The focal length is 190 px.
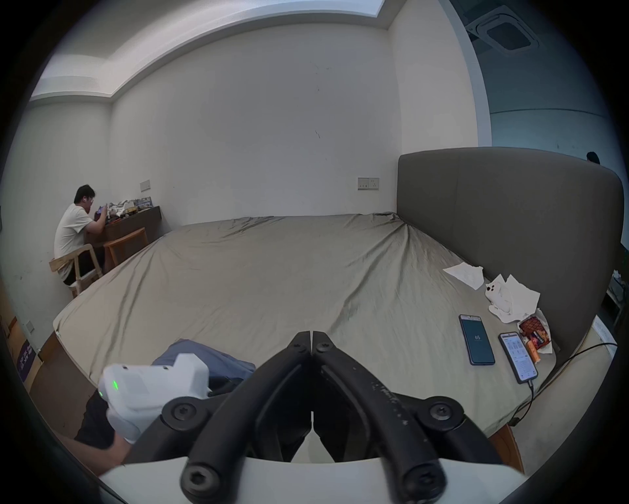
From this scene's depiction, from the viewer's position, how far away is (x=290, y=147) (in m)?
1.272

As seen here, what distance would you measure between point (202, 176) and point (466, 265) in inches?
74.87

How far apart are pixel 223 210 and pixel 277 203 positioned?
489 mm

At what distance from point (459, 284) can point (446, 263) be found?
6.28 inches

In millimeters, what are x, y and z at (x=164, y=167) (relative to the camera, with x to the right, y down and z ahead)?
(-1437, -809, 1270)

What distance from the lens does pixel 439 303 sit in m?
0.452

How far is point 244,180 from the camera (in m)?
1.368

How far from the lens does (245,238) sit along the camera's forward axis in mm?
1042

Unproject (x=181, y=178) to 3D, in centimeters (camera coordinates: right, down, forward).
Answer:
(-122.5, -67.3, 133.1)

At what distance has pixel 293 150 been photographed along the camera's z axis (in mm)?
1283

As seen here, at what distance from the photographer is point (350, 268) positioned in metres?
0.672

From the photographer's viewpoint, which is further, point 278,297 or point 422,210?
point 422,210

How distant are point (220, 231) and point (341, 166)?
1026 mm

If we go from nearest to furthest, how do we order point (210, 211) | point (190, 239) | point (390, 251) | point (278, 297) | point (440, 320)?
1. point (440, 320)
2. point (278, 297)
3. point (390, 251)
4. point (190, 239)
5. point (210, 211)

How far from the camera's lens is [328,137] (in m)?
1.243

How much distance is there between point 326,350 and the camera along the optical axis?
82 millimetres

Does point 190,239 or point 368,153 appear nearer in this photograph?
point 190,239

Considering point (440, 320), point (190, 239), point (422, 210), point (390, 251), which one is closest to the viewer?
point (440, 320)

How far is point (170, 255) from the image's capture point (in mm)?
848

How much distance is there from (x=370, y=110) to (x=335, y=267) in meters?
1.297

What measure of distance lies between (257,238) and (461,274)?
1015 millimetres

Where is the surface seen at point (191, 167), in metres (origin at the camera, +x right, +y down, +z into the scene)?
(-1.084, -0.752, 1.295)

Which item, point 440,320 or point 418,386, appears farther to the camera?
point 440,320
